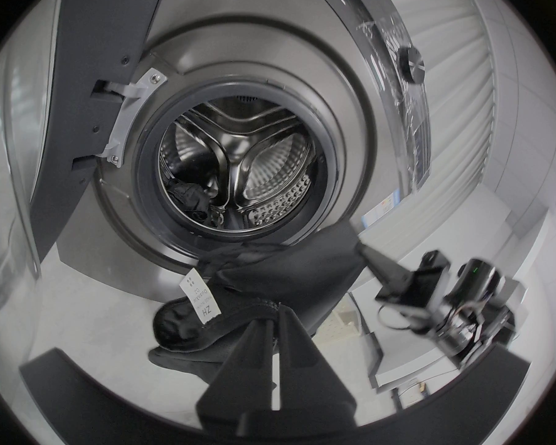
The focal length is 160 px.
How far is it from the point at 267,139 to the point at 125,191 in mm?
395

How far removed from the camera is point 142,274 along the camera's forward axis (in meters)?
0.286

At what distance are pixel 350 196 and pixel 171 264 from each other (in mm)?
396

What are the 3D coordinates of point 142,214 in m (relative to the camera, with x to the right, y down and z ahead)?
(-0.214, -0.012, 0.204)

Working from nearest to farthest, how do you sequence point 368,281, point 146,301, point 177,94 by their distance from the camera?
1. point 177,94
2. point 146,301
3. point 368,281

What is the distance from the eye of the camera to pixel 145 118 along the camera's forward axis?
0.127 meters

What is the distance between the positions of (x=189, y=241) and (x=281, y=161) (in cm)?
41.0

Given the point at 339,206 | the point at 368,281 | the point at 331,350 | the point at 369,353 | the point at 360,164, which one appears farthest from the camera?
the point at 368,281

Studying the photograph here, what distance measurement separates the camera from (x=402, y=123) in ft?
0.642

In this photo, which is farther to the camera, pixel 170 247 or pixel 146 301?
pixel 146 301

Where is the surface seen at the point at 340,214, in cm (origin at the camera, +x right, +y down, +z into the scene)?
(13.4, -1.7, 33.0)

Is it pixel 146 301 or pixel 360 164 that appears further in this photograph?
pixel 146 301

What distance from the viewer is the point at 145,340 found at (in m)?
0.295

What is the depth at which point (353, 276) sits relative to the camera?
159mm

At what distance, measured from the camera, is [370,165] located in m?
0.252

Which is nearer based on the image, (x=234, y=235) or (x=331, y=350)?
(x=234, y=235)

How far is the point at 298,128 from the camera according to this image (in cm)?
47.1

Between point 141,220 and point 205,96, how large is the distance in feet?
0.690

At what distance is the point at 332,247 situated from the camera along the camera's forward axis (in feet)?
0.535

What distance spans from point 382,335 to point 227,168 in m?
2.808

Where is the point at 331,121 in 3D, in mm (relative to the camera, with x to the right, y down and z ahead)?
(74, -139, 193)

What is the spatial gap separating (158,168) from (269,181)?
1.292 ft

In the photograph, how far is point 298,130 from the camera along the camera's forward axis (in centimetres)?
47.7
